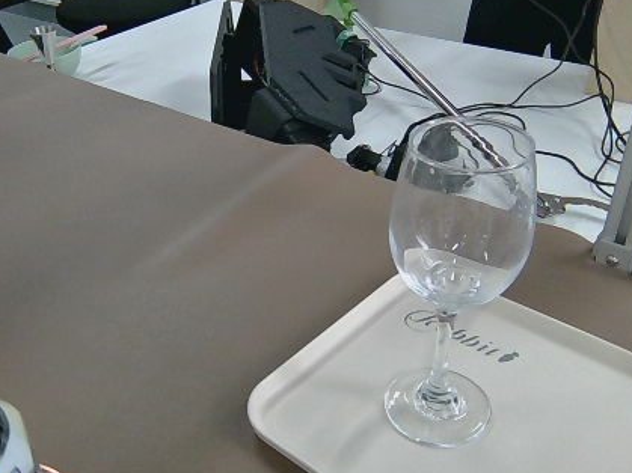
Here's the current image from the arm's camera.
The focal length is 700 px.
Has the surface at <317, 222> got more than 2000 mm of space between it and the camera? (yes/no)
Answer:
No.
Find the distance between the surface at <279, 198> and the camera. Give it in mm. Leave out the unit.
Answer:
706
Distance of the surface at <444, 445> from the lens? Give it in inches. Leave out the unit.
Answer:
17.4
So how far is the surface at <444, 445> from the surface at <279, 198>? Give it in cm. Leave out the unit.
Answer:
33.6
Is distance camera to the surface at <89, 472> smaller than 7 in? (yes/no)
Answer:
No.
